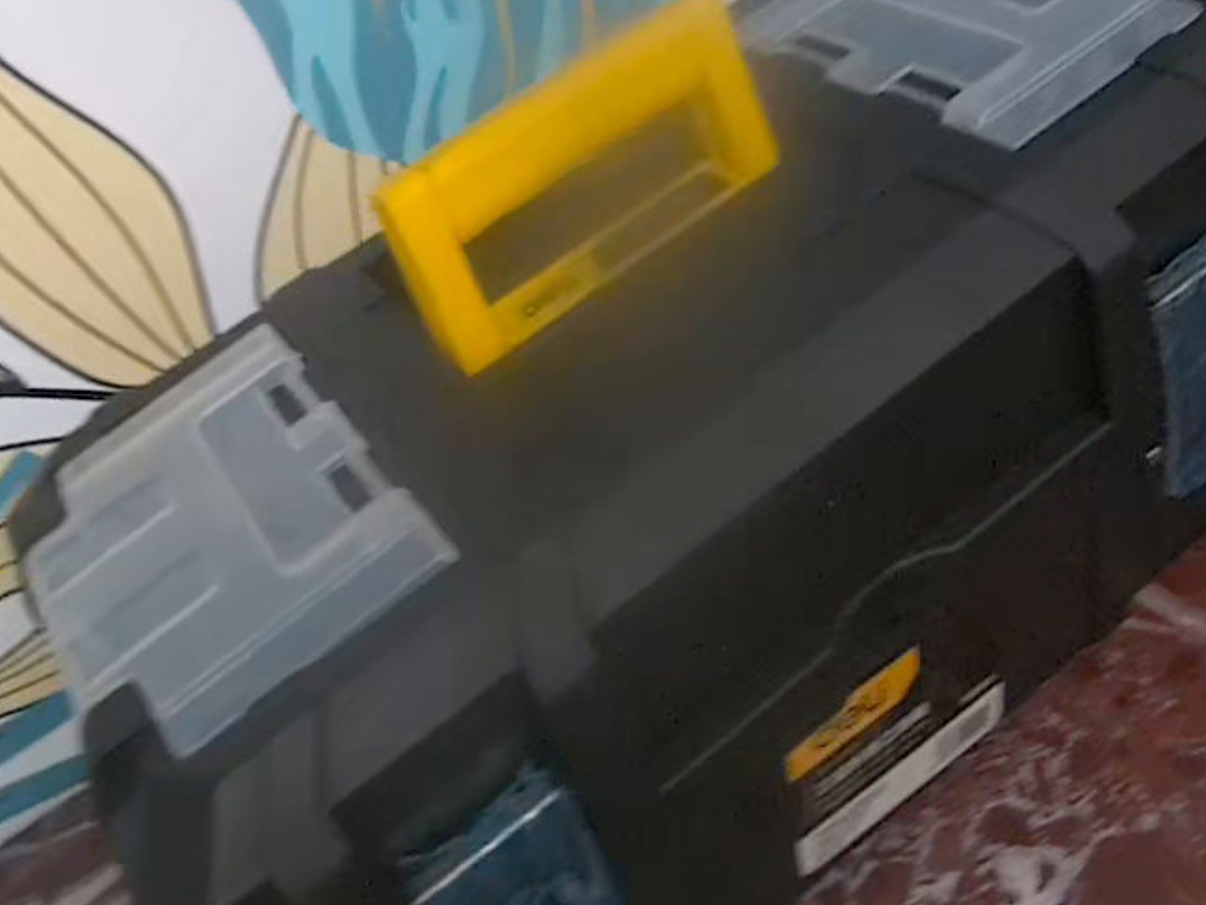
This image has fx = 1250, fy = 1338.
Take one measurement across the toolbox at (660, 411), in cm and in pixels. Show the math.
Physical span ≈ 24.3 cm
Edge pixels: (449, 144), (943, 767)
Span in pixels = sqrt((943 - 449)^2 + (767 - 144)^2) = 795 px
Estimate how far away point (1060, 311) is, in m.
0.342
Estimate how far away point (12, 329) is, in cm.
46.1
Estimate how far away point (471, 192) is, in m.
0.357
